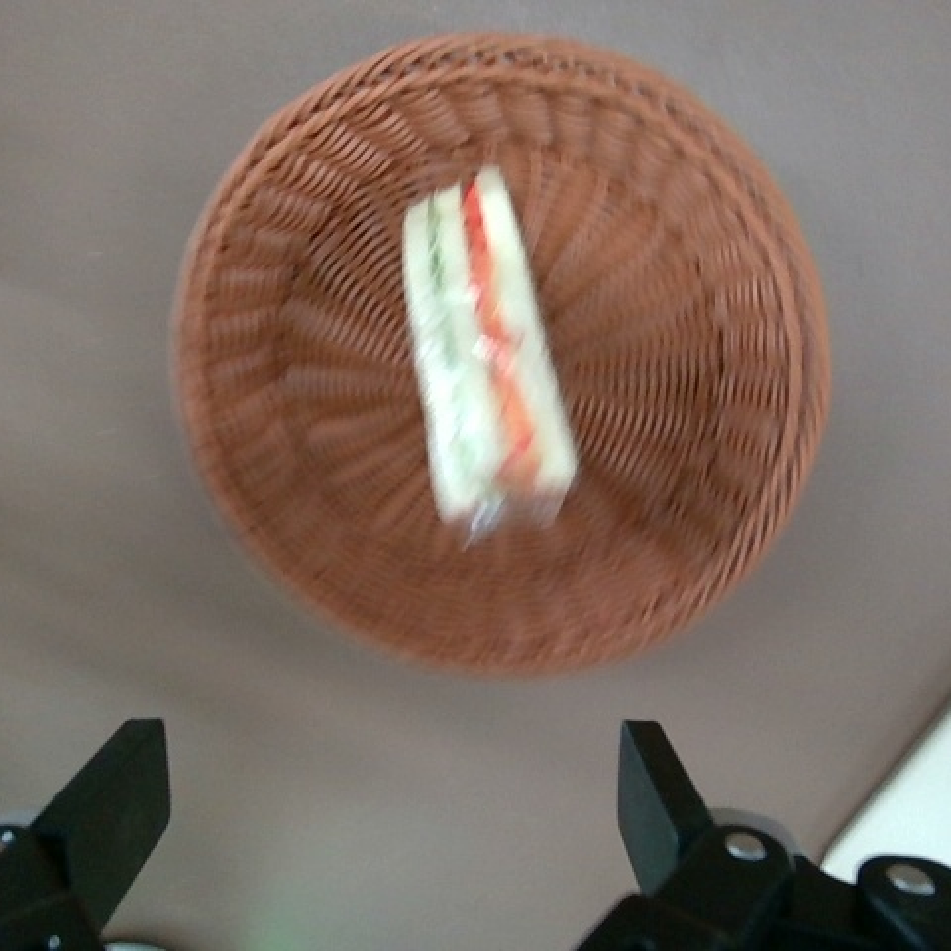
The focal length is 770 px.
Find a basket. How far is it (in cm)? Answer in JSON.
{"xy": [678, 288], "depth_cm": 35.8}
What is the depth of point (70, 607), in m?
0.489
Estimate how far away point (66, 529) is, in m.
0.467
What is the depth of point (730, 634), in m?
0.430
